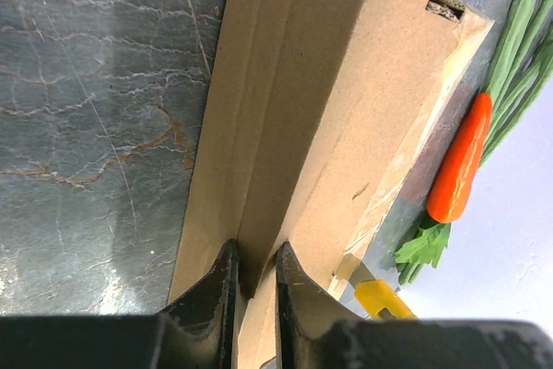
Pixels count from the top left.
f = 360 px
Question: How far the fingers are from the cardboard box at pixel (330, 74) (cm)? Round it.
Answer: 8 cm

